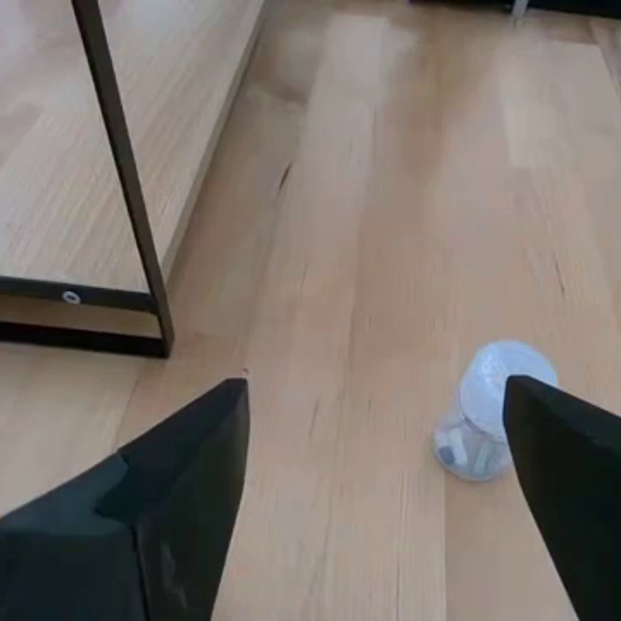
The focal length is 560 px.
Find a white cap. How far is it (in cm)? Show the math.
Position in the image: (506, 359)
Edges: (467, 419), (536, 351)
Size in the image = √((536 - 467)² + (419 - 351)²) = 97 px
Physical size ≈ 3.6 cm
Depth = focal length · physical size / size in the image = 560 · 3.6 / 97 = 20.8 cm
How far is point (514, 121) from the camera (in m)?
0.41
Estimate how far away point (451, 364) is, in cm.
27.2
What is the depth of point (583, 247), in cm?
33.1
